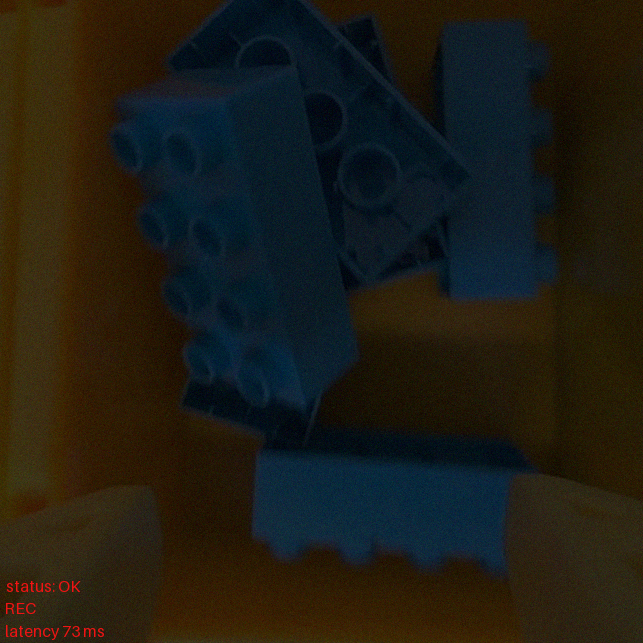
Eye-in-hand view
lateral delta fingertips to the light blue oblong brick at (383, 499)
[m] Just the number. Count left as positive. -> -0.012
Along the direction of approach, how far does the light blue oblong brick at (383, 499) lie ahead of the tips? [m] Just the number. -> 0.046
